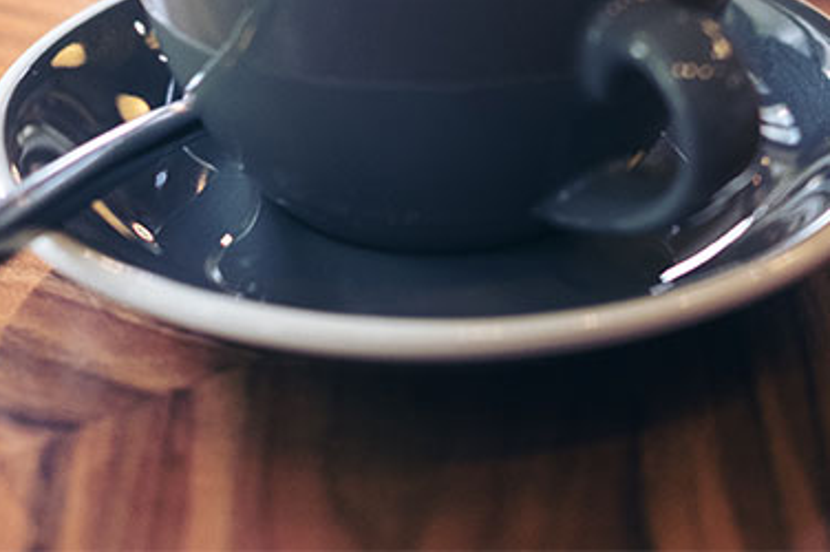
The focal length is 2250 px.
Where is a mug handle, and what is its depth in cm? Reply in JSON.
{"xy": [687, 104], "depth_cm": 31.2}
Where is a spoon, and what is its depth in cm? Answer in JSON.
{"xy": [27, 208], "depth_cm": 32.7}
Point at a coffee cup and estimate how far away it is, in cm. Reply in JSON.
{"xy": [449, 25], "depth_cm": 32.0}
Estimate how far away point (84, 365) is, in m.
0.339
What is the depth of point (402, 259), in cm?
35.0
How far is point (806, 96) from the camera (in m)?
0.380
